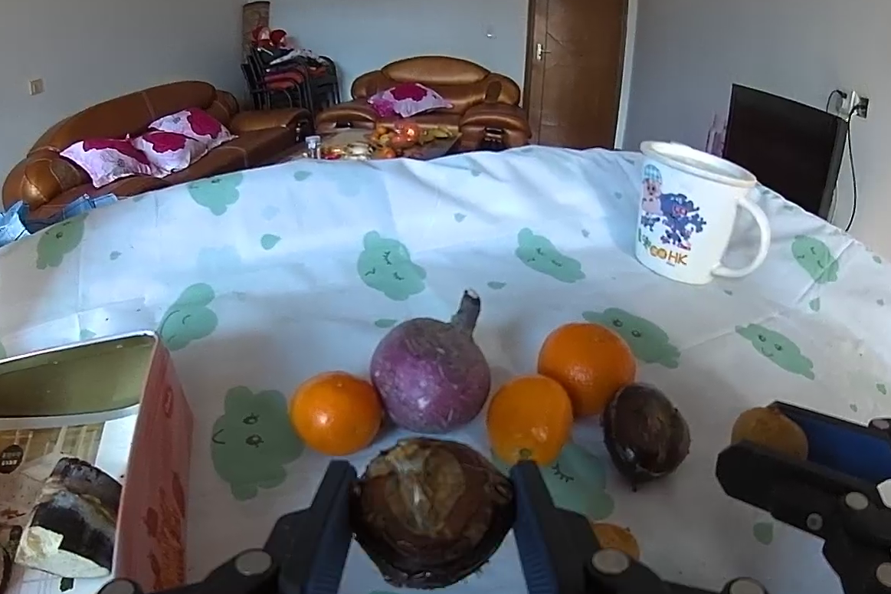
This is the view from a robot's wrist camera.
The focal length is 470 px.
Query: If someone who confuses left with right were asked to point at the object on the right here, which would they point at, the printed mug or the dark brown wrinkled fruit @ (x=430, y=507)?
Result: The dark brown wrinkled fruit
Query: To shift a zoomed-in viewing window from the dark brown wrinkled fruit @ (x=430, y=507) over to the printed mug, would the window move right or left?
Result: Right
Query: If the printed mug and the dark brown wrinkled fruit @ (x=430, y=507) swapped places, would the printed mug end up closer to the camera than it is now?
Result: Yes
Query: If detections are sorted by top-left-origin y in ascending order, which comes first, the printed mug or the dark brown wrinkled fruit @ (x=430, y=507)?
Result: The printed mug
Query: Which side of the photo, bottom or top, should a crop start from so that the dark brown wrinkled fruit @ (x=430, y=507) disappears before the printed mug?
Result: Bottom
